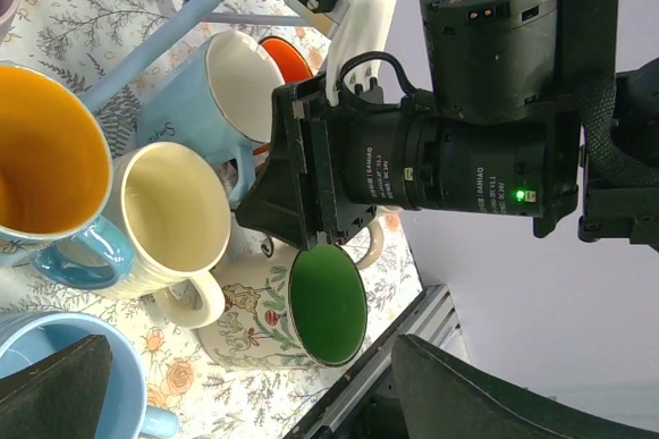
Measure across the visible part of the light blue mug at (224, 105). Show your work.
True span ≈ 9.3 cm
Endpoints: (195, 150), (262, 49)
Span in pixels = √((262 − 195)² + (150 − 49)²) = 121 px
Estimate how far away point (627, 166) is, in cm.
19.4
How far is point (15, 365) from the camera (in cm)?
31.2
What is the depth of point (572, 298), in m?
0.691
